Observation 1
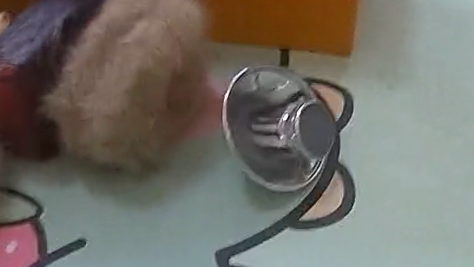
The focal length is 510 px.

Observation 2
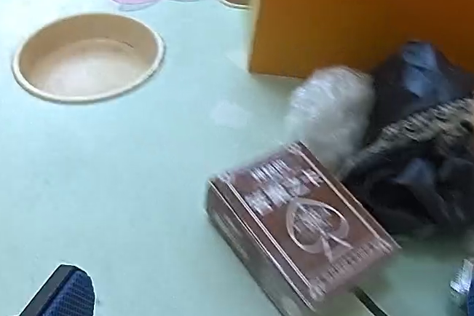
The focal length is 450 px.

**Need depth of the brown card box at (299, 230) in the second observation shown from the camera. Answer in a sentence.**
Looking through the camera, the brown card box at (299, 230) in the second observation shown is about 138 millimetres away.

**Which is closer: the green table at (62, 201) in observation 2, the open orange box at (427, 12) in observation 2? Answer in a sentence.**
Between the green table at (62, 201) in observation 2 and the open orange box at (427, 12) in observation 2, the one that comes first in depth is the green table.

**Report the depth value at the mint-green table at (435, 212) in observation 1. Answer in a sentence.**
The depth of the mint-green table at (435, 212) in observation 1 is 141 millimetres.

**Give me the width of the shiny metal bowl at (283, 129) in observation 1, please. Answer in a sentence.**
Edge to edge, the shiny metal bowl at (283, 129) in observation 1 spans 37 millimetres.

